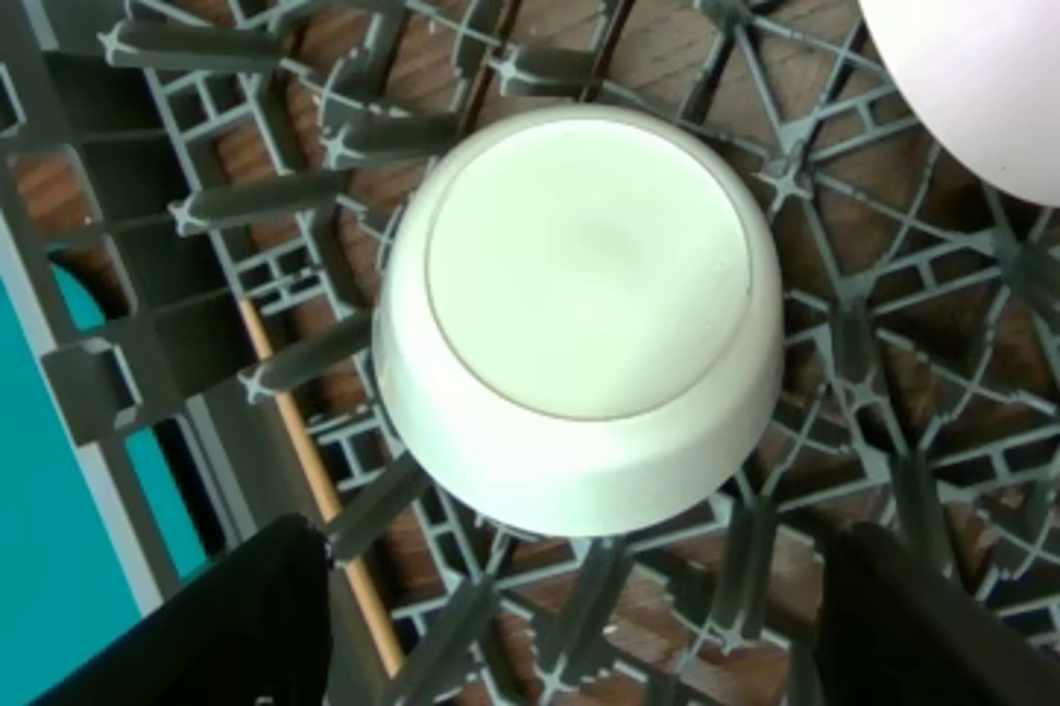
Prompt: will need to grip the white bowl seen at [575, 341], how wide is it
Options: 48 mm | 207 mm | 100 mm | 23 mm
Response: 100 mm

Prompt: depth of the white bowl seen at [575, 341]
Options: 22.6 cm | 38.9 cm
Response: 22.6 cm

